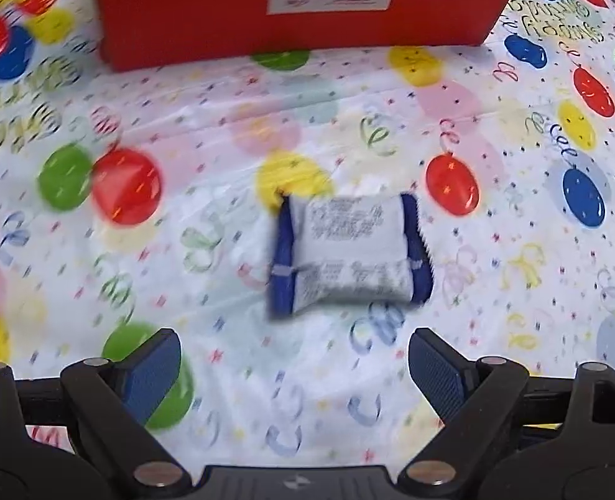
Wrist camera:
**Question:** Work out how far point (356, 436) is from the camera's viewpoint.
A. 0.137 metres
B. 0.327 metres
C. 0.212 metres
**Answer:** C. 0.212 metres

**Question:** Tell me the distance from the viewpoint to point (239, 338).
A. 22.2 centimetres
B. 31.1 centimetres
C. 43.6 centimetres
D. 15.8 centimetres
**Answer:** A. 22.2 centimetres

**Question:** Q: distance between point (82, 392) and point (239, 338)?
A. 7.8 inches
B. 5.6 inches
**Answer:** B. 5.6 inches

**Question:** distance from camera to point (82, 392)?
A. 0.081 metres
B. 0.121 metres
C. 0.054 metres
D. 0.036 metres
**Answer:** A. 0.081 metres

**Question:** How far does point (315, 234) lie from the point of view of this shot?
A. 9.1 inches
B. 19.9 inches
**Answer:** A. 9.1 inches

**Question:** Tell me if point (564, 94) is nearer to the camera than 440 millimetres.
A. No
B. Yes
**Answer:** B. Yes

